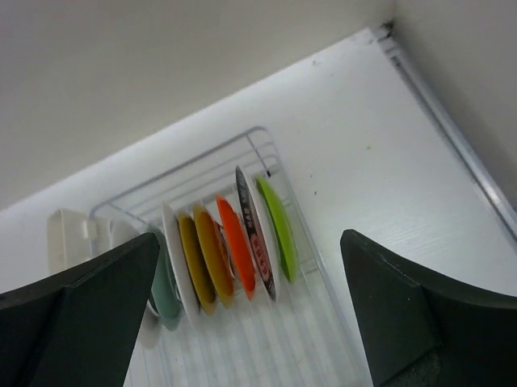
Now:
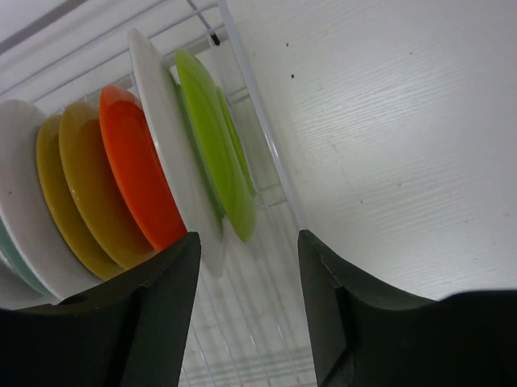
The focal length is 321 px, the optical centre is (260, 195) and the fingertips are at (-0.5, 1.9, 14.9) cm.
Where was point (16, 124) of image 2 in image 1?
[166, 212]
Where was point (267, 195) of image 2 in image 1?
[303, 267]
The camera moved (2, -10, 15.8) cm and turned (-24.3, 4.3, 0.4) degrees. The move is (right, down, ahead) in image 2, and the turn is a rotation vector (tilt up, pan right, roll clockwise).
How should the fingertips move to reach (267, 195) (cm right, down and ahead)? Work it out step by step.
Match in image 1: (303, 267)
Lens distortion: small
Corrected for the turn = (303, 267) rotated by (24.3, -4.3, -0.4) degrees = (278, 128)
Disparity in y = 128 − 195 = -67 px
Pixels from centre = 128 − 195 = -67 px
Depth = (focal length × move down − pixels from centre × move ahead) / disparity = (321 × (-10) − (-67) × 15.8) / (-67) = (-3210 − (-1058.6)) / (-67) = -2151.4 / (-67) = 32.1 cm
Right of the camera = (x − centre x) × depth / focal length = (267 − 260) × 32.1 / 321 = 0.7 cm
Down from the camera = (y − centre y) × depth / focal length = (195 − 195) × 32.1 / 321 = 0.0 cm
Offset = (right, down, depth) − fingertips = (0.7, 0.0, 32.1) − (-0.5, 1.9, 14.9) = (1.2, -1.9, 17.2) cm
Is that point where the fingertips would close? no
